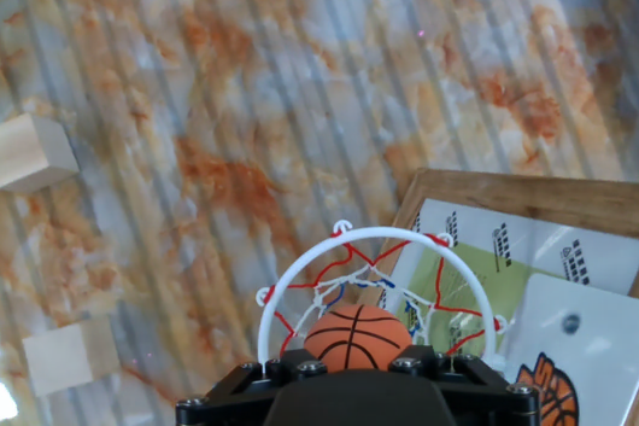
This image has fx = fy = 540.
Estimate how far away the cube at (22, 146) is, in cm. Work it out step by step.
True size ≈ 7.2 cm
Endpoints: (12, 120), (40, 187)
Size in pixels = √((40 - 12)² + (187 - 120)²) = 73 px
Depth = focal length · true size / size in pixels = 540 · 7.2 / 73 = 53.3 cm
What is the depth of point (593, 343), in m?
0.28
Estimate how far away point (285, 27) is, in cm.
60.0
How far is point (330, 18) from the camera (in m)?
0.60
